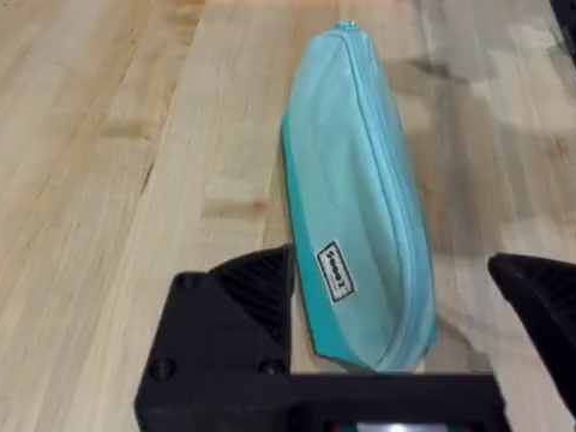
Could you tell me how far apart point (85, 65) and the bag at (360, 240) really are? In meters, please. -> 0.293 m.
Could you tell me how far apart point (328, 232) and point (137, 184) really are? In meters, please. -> 0.152 m.
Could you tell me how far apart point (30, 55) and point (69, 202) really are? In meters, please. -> 0.159 m.
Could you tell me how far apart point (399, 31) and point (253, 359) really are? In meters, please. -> 0.399 m.
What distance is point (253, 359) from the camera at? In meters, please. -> 0.126 m.
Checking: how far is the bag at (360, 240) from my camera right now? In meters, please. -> 0.233 m.
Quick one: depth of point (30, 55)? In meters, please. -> 0.379 m.
